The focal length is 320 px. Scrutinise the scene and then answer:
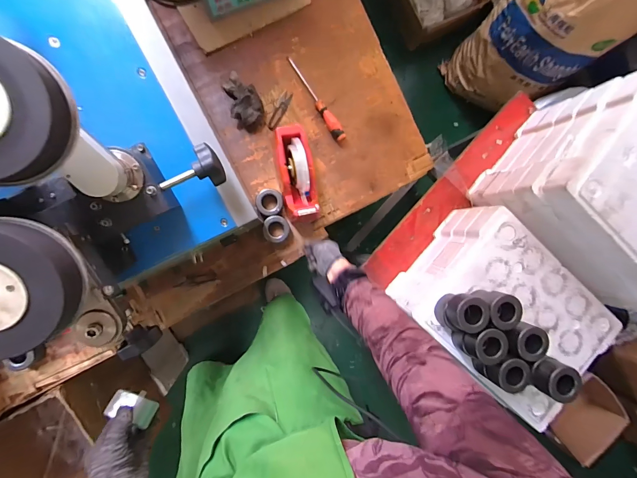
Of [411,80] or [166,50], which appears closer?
[166,50]

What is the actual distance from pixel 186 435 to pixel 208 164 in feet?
1.74

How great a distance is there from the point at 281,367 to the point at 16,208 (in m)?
0.47

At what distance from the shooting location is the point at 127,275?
524 mm

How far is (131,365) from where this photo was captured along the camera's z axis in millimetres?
905

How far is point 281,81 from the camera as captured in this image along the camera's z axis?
0.74 m

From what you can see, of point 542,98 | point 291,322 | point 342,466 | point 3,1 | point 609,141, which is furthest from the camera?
point 542,98

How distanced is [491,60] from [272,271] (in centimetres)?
115.5

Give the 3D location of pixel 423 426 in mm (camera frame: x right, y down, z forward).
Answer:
(95, 170, 287)

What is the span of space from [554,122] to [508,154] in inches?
4.05

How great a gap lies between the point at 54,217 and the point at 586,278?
96.9 centimetres

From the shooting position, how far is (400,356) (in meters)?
0.39

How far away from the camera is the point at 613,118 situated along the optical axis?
550mm

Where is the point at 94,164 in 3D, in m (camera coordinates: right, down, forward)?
(-0.275, -0.092, 0.387)

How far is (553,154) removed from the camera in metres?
0.61

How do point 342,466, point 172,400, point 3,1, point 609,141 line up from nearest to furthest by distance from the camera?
point 342,466 → point 3,1 → point 609,141 → point 172,400

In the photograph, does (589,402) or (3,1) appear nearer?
(3,1)

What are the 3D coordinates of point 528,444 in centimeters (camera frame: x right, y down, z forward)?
(15.6, 15.2, 23.5)

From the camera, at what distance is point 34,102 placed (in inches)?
11.46

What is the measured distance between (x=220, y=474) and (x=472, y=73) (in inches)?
59.65

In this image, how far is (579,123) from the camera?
0.61 meters

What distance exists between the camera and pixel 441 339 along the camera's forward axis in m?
0.60

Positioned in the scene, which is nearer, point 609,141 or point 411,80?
point 609,141
